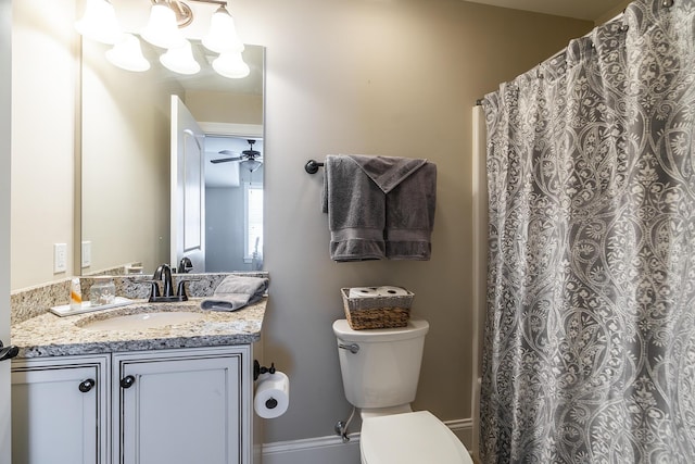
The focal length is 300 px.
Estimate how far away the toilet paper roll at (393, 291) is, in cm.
135.6
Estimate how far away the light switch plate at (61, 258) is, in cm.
118.2
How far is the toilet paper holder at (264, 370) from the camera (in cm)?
103.5
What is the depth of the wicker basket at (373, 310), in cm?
127.9
